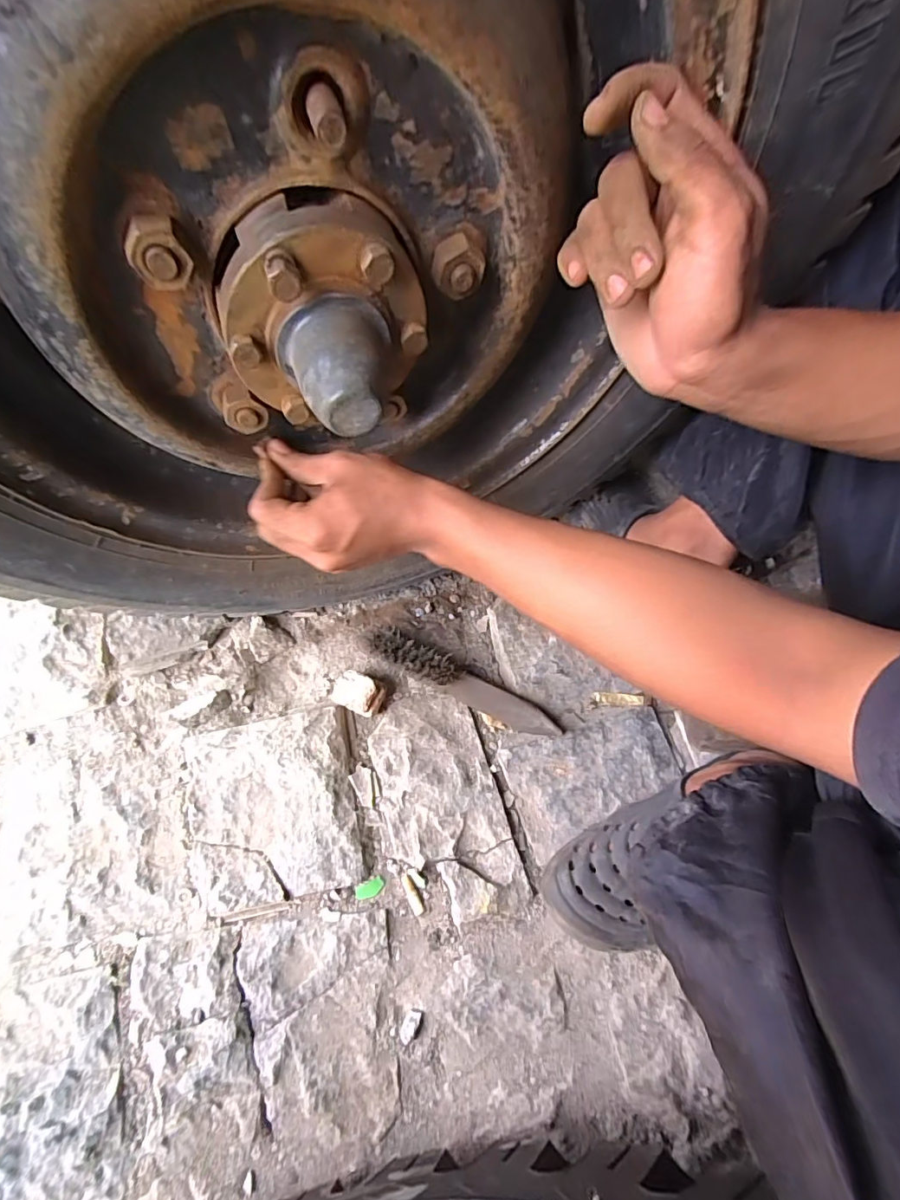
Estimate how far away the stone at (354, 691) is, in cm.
54.9
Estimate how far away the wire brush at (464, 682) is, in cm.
54.1
